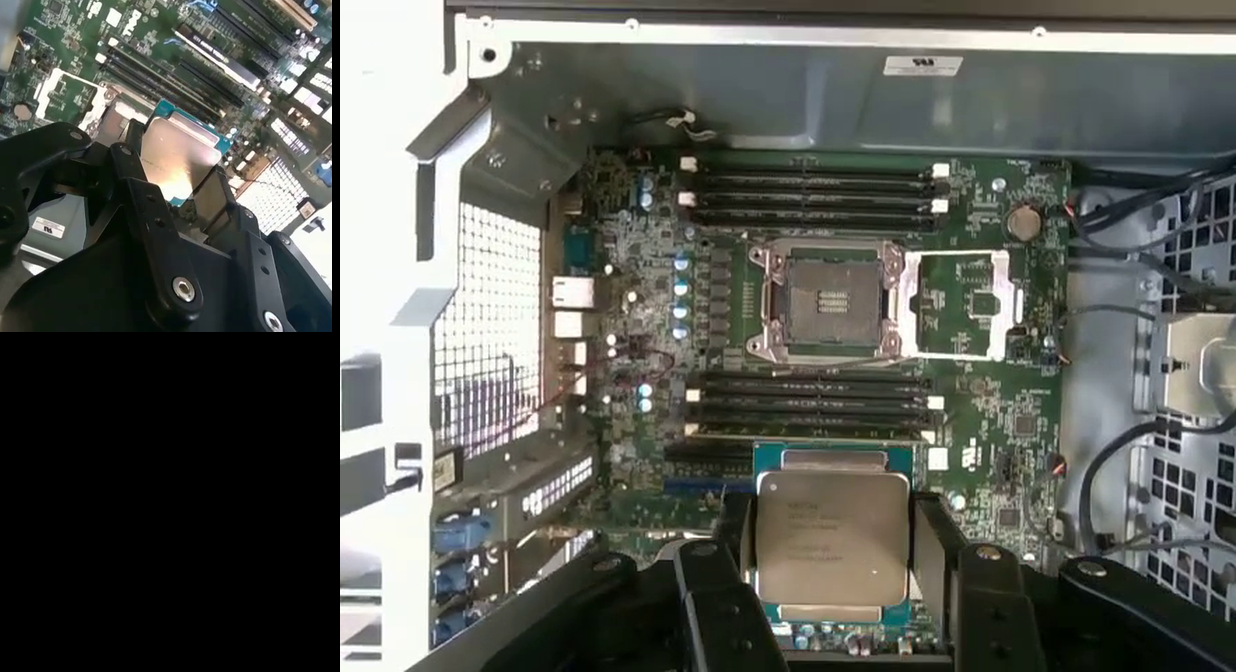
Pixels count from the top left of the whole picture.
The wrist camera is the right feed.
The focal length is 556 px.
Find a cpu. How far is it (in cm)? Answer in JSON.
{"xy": [833, 537], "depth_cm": 15.5}
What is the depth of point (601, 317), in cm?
33.7
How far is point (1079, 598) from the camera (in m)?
0.101
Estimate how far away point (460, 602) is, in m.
0.231
